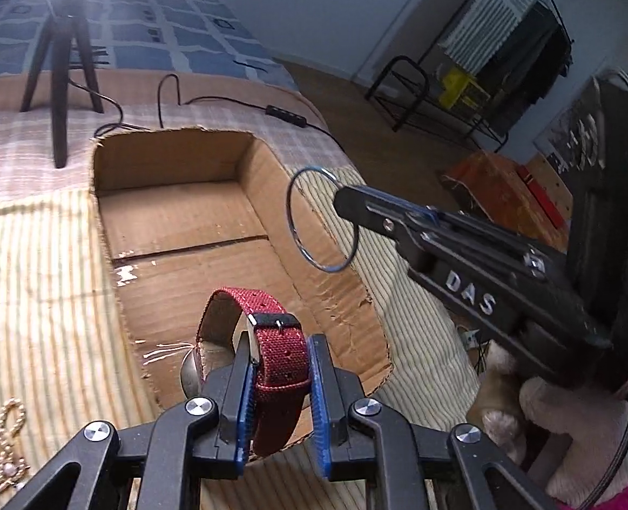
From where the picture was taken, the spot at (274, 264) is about 0.312m away.
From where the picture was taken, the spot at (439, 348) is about 0.373m away.
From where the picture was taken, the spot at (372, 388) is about 0.218m away.
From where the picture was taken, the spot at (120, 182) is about 0.261m away.
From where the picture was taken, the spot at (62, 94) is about 0.225m away.
